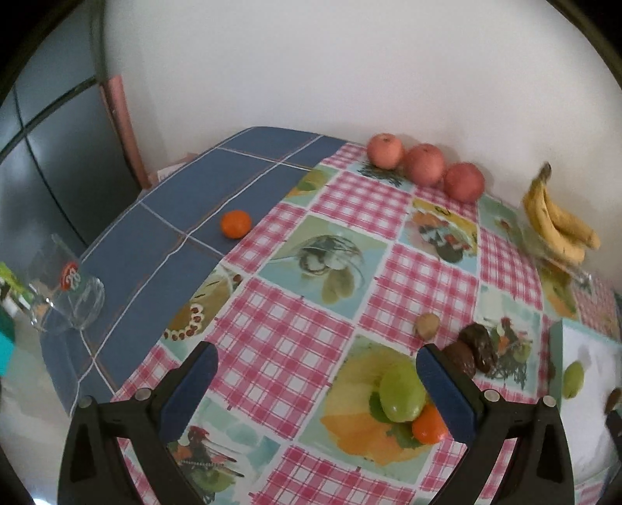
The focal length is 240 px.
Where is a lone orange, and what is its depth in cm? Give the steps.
Pixel: (235, 223)
Opposite edges: (235, 209), (235, 239)
Apparent span = 239 - 209 = 30 px
Real span ≈ 3.8 cm
Distance = focal length · real span / apparent span = 240 · 3.8 / 30 = 30.4 cm
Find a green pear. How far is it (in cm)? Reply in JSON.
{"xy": [401, 393], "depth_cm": 15.7}
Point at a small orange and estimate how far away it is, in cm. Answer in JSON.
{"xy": [428, 426], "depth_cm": 14.4}
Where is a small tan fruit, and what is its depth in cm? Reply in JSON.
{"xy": [428, 325], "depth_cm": 20.4}
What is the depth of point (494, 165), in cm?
33.6
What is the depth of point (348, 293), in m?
0.248
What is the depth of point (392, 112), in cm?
38.3
